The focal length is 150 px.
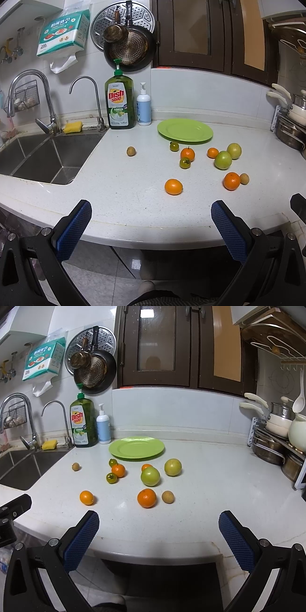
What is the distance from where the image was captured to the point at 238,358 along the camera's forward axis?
55.2 cm

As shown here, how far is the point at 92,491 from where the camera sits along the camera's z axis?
355 mm

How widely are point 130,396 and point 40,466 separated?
67.4 cm

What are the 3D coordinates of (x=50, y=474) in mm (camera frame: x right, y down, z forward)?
(-365, 50, 419)

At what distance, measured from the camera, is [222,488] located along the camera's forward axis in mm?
364

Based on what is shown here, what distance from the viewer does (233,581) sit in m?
0.142

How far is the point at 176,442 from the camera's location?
679 millimetres

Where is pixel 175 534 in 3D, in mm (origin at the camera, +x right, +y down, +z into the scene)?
(41, 140, 244)

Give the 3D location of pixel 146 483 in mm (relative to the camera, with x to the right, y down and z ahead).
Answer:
(-17, 61, 364)

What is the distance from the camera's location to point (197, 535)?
9.35 inches

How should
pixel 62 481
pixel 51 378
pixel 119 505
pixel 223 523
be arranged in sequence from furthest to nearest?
pixel 51 378, pixel 62 481, pixel 119 505, pixel 223 523

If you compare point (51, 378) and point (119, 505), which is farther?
point (51, 378)

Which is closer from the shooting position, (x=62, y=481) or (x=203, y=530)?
(x=203, y=530)

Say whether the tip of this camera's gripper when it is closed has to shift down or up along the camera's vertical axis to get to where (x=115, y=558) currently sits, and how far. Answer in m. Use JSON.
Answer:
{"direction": "down", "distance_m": 0.129}

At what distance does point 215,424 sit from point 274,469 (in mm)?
362

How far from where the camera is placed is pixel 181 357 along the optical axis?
0.586 m

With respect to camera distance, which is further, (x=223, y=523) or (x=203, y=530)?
(x=203, y=530)

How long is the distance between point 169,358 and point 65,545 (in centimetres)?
79.6

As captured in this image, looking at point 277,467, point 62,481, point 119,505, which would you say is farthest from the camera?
point 277,467

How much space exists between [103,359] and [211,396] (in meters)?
0.526

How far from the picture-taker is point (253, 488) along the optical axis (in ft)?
1.172

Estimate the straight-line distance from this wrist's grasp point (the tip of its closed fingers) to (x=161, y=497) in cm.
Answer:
21.8

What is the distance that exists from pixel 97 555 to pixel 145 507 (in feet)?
0.473

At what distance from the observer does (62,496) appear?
32.7 cm

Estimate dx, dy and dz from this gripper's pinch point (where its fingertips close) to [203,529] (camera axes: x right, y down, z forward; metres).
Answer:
(0.092, 0.093, 0.123)

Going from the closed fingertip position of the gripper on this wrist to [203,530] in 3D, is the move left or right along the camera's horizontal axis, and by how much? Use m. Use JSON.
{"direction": "right", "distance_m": 0.093}

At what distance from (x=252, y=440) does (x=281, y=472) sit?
25.2 cm
